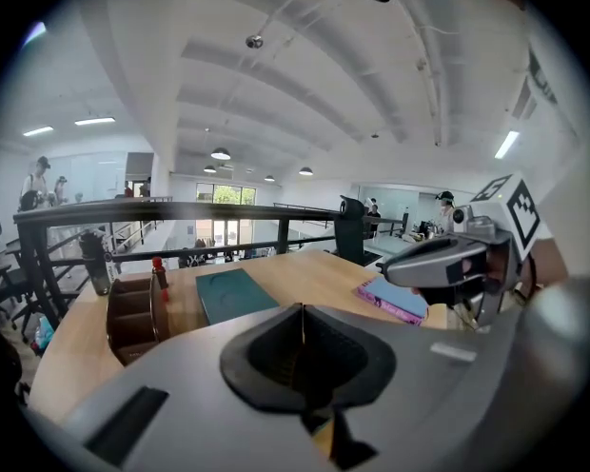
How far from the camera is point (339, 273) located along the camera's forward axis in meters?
0.665

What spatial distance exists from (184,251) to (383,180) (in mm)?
5304

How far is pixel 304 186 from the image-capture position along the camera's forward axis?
634.0cm

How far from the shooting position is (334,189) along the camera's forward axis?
5.413 metres

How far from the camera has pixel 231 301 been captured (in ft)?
0.988

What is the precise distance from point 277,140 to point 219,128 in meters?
2.196

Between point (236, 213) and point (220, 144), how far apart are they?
20.400 feet

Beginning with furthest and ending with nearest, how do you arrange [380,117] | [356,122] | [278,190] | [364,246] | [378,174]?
[278,190] → [378,174] → [356,122] → [380,117] → [364,246]

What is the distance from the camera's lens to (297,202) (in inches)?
260.17

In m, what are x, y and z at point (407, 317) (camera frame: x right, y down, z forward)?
(0.341, 0.249, 0.335)

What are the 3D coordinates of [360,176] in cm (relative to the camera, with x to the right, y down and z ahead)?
(233.6, -213.9, 466.4)

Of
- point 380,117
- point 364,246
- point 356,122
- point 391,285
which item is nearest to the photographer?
point 391,285

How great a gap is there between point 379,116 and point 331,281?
458.9cm

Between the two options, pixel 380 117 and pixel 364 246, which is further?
pixel 380 117

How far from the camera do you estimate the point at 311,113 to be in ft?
11.196

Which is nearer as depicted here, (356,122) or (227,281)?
(227,281)

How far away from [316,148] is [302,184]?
1.681 m

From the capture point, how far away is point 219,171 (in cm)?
599.7

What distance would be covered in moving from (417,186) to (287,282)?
16.827 feet

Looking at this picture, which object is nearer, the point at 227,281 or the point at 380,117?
the point at 227,281

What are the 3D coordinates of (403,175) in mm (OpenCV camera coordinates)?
(3400, -1887, 3639)

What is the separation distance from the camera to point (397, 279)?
0.413ft

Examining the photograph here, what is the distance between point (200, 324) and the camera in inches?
11.29
